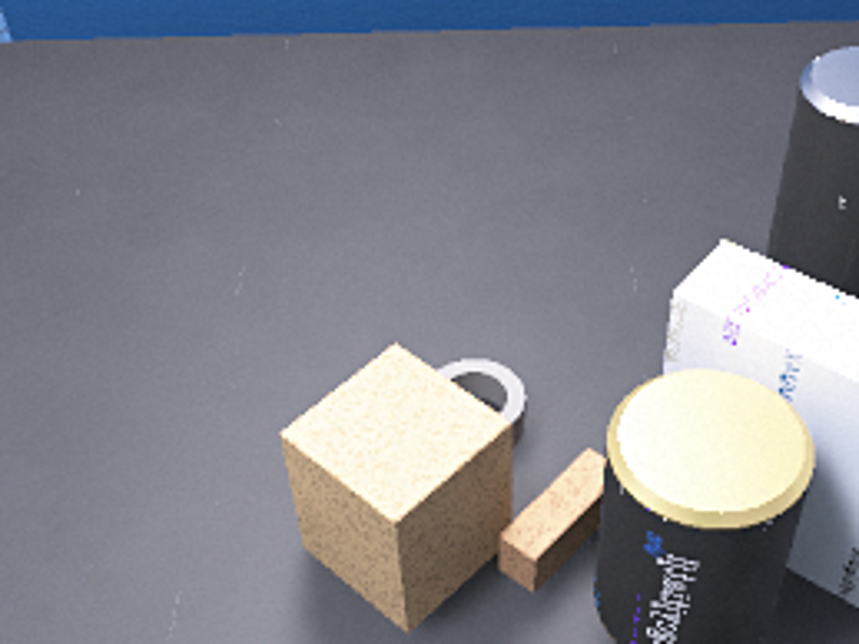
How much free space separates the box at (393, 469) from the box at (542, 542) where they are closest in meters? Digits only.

0.006

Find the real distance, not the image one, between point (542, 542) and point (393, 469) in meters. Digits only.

0.081

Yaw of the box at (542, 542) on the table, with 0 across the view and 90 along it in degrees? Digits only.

48

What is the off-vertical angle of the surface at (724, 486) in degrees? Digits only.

90

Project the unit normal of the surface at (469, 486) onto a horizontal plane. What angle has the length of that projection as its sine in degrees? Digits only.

89

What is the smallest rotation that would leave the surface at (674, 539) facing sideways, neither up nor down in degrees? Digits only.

1

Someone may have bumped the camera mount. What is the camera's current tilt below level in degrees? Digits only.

46

